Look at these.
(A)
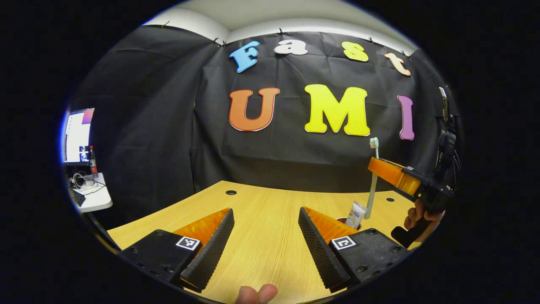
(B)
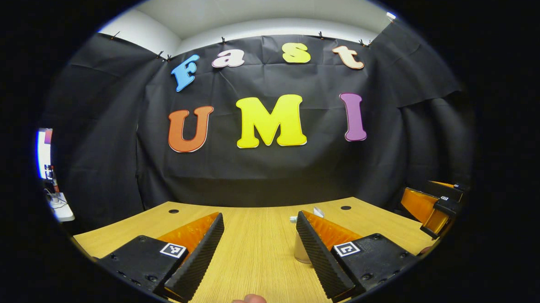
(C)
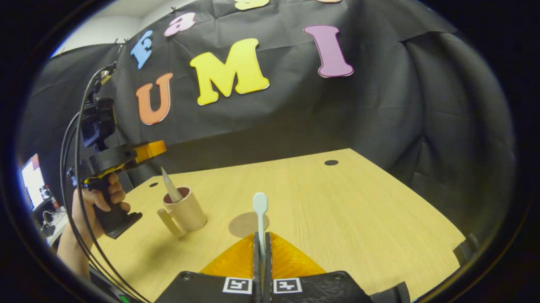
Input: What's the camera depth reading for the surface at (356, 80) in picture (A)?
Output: Approximately 502 mm
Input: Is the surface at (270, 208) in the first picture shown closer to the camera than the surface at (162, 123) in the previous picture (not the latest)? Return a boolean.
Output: True
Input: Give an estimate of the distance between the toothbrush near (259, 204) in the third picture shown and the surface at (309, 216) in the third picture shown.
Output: Approximately 219 mm
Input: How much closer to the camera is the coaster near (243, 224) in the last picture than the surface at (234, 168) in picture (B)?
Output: 165 mm
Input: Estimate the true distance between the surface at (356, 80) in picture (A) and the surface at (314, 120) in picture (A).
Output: Approximately 377 mm
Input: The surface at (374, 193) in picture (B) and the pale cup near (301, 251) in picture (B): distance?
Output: Approximately 476 mm
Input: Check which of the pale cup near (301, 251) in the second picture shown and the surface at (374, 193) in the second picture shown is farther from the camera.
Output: The surface at (374, 193) in the second picture shown
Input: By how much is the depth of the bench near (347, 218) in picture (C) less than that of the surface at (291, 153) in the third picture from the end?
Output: 338 mm
